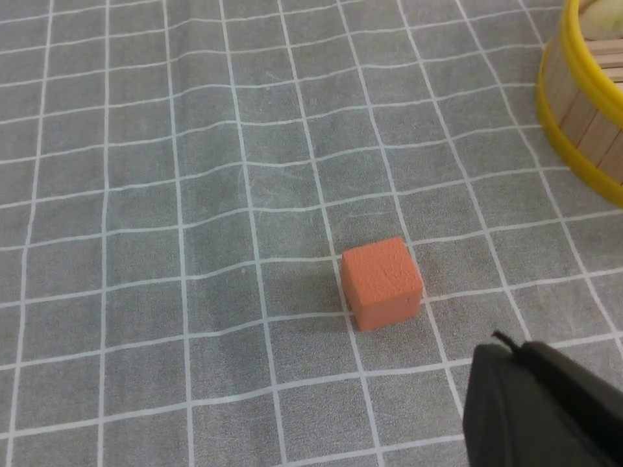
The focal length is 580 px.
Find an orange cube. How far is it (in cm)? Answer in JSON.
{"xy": [382, 284], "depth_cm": 31.3}
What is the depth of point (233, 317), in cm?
34.2
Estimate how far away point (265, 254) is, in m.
0.360
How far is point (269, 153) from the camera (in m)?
0.407
